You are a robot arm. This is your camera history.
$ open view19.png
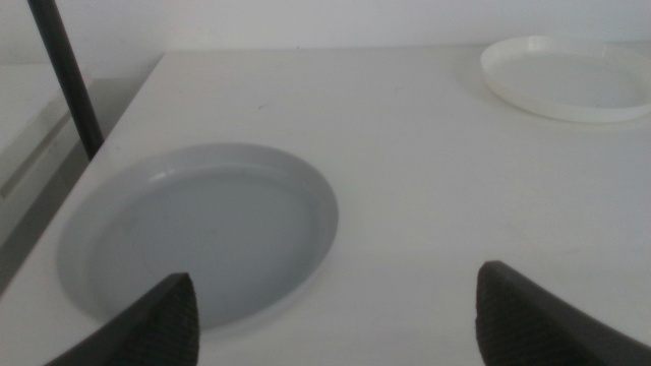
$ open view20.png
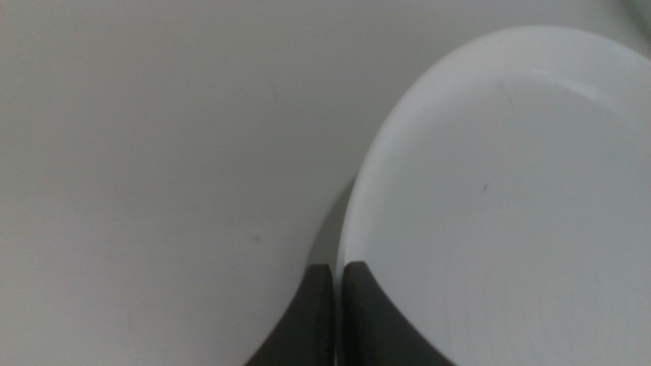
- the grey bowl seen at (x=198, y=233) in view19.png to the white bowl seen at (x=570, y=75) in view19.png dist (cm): 45.4
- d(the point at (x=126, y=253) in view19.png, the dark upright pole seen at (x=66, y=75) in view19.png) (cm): 17.8
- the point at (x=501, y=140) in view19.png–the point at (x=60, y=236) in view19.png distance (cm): 36.7
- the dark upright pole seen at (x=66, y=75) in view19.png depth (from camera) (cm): 39.0
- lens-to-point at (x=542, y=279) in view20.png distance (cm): 15.5
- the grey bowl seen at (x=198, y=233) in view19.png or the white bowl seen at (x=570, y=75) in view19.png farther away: white bowl
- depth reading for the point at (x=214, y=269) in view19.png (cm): 30.2
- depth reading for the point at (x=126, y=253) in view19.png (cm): 31.7
